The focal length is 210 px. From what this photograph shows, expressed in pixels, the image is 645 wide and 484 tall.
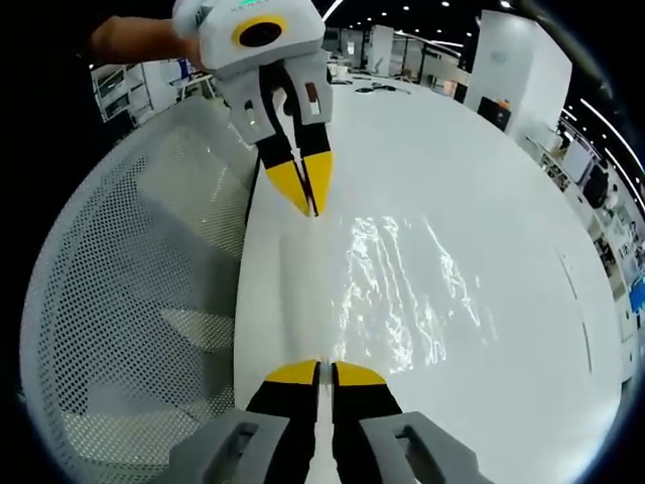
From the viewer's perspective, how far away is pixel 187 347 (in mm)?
137

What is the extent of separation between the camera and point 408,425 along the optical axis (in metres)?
0.05

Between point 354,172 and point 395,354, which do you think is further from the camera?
point 354,172

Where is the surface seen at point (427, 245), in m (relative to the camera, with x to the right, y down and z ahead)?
(0.122, -0.017, 0.229)

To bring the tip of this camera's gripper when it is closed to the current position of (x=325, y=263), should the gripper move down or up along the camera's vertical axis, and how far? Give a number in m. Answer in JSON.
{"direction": "up", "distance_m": 0.051}

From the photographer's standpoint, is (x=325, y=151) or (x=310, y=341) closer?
(x=325, y=151)

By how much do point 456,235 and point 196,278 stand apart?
1.001 ft

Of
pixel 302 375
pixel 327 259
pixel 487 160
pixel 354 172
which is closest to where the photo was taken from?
pixel 302 375

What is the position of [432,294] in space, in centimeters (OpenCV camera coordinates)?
(11.1, 3.6, 19.4)

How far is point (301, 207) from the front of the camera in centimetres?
16.0

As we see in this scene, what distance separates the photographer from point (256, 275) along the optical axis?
198mm

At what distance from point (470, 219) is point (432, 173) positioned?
11.0 cm

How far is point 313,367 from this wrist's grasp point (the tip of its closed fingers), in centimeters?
3.4

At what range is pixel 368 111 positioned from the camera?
486 millimetres

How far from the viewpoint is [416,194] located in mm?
280

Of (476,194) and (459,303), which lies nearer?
(459,303)

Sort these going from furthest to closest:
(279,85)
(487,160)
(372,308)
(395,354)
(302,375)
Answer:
1. (487,160)
2. (372,308)
3. (395,354)
4. (279,85)
5. (302,375)

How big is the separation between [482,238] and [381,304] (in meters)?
0.20

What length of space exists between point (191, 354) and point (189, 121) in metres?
0.28

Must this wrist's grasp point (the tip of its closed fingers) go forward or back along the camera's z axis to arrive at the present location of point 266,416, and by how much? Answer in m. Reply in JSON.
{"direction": "back", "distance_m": 0.075}

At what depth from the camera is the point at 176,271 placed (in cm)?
15.4

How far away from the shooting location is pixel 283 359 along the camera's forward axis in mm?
158

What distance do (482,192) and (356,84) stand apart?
0.87m

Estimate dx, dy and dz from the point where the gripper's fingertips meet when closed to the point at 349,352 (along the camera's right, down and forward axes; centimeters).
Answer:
(1.0, 2.1, 3.6)

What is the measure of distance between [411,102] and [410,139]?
0.49m

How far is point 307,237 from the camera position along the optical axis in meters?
0.23

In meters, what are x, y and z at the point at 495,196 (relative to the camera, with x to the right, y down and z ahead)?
(0.344, -0.127, 0.309)
